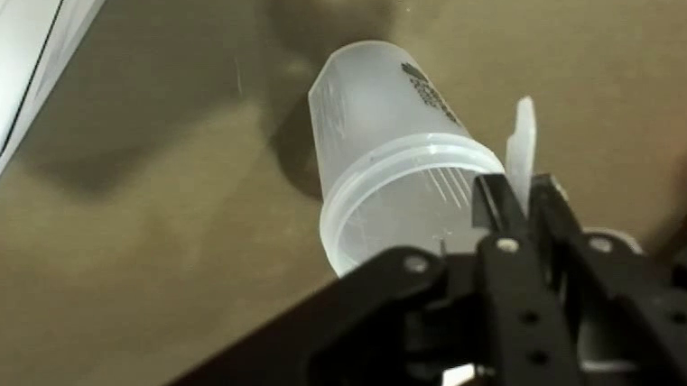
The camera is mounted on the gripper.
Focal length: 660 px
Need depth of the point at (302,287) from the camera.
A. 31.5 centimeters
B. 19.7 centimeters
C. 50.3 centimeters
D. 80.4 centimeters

C. 50.3 centimeters

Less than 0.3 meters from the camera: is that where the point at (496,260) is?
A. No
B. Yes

B. Yes

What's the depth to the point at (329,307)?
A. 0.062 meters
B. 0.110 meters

B. 0.110 meters

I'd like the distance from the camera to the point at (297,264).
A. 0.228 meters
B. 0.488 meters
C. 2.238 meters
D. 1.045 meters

B. 0.488 meters

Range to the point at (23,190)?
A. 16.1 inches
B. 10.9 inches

A. 16.1 inches

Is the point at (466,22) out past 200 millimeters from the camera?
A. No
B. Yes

B. Yes

